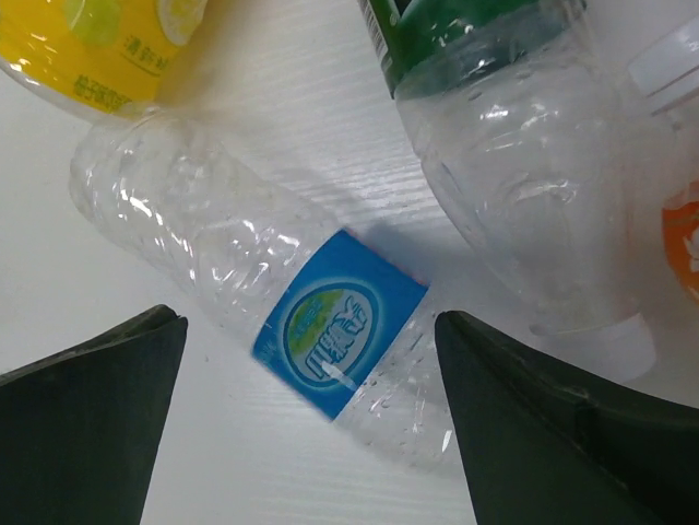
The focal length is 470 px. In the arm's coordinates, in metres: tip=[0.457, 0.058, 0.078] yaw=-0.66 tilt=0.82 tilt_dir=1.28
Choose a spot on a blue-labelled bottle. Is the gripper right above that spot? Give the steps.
Blue-labelled bottle: at (338, 323)
Going straight down, the gripper lands at: (315, 313)
Offset right in the picture ≈ 0.007 m
Offset up in the picture ≈ -0.003 m
Picture right, in the arm's axes = (cos(yaw), sin(yaw)) = (cos(-0.66), sin(-0.66)) = (0.790, -0.613)
Picture up, in the arm's axes = (-sin(yaw), cos(yaw)) = (0.613, 0.790)
Move = offset right × picture right + offset up × picture up = 0.007 × (0.790, -0.613) + (-0.003) × (0.613, 0.790) = (0.004, -0.007) m
Goal = tip + move = (0.457, 0.058) + (0.004, -0.007) = (0.461, 0.051) m
Length of the move = √(0.004² + (-0.007)²) = 0.008 m
Lined up (within 0.02 m)? 0.008 < 0.02, so yes
